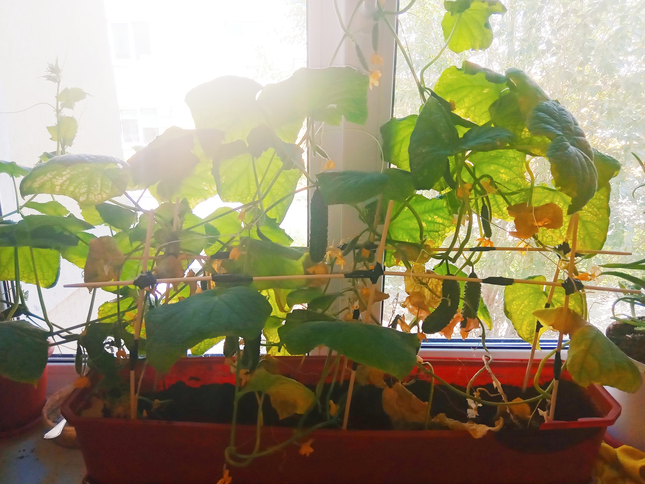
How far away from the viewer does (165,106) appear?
896 mm

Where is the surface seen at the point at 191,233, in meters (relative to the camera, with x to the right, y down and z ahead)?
(-0.22, -0.01, 0.66)

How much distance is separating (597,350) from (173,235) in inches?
24.2

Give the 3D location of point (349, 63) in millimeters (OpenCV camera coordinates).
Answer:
(51, -341, 752)

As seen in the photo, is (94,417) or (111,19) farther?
(111,19)

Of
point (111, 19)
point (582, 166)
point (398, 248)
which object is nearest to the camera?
point (582, 166)

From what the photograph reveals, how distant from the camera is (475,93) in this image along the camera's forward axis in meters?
0.63

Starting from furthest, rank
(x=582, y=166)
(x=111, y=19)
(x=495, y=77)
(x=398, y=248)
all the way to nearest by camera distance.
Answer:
(x=111, y=19)
(x=398, y=248)
(x=495, y=77)
(x=582, y=166)

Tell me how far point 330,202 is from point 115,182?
0.30m

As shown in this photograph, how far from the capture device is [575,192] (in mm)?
396

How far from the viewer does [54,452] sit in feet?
2.53

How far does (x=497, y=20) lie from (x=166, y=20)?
0.71 meters

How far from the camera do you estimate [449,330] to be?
2.04 feet

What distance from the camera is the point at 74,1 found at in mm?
904

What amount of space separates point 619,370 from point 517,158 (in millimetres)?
333

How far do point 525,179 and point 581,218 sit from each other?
11 centimetres

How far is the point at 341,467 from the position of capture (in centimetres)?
58

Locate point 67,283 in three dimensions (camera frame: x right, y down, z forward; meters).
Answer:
(-0.70, 0.11, 1.07)

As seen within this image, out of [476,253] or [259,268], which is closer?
[259,268]

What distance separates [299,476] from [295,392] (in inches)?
5.7

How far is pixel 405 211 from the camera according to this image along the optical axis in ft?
2.33

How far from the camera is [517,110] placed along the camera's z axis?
0.55 m

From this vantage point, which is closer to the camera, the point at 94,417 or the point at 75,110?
the point at 94,417
